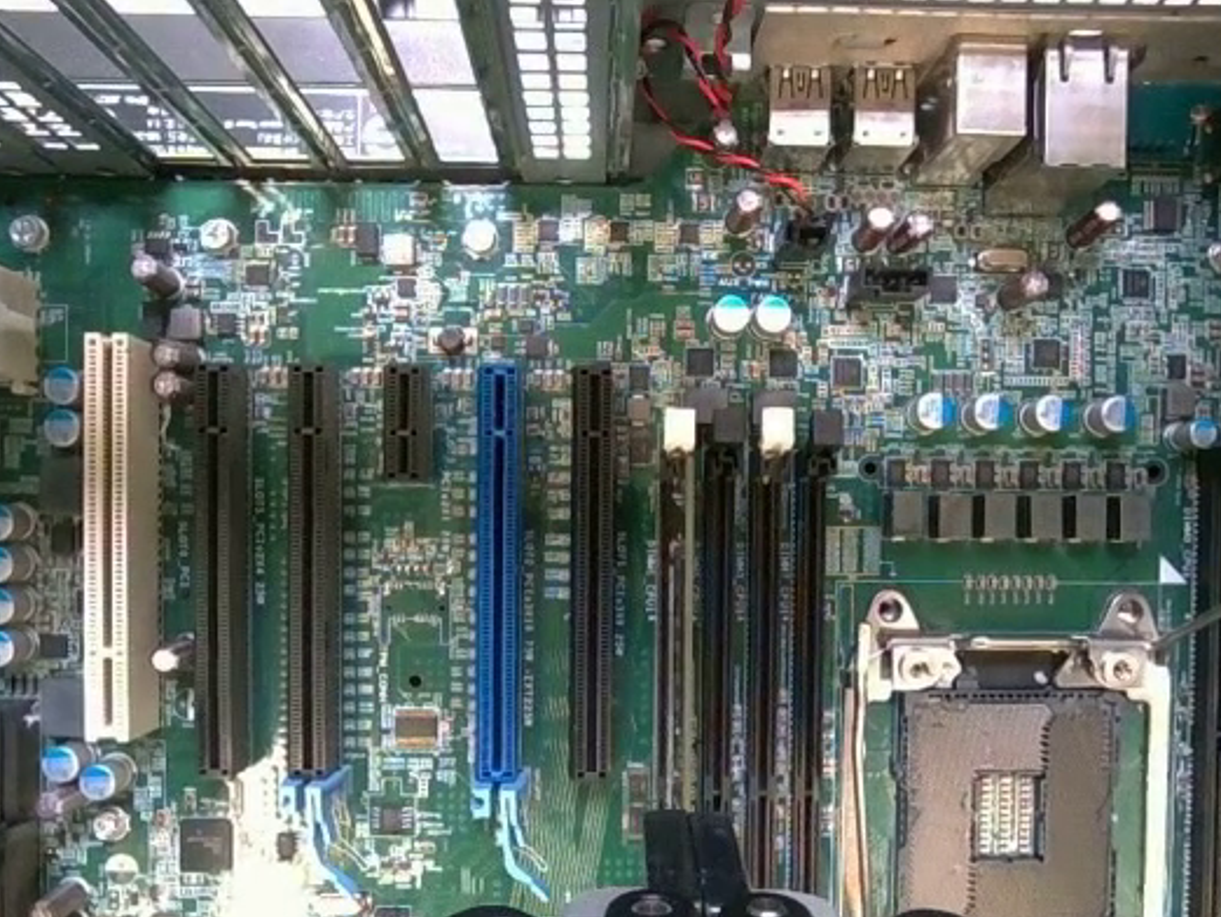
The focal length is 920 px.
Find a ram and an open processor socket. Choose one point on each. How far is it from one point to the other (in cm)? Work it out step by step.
Ram: pixel (679, 618), depth ~ 20.7 cm
Open processor socket: pixel (1018, 794), depth ~ 20.9 cm
Difference in the image plane ~ 8.8 cm
Depth difference = 20.9 - 20.7 = 0.2 cm
Distance = sqrt(difference in the image plane**2 + depth difference**2) = sqrt(8.8**2 + 0.2**2) = 8.8 cm
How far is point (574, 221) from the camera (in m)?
0.207
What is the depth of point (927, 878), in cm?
20.9
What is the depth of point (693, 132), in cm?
20.1
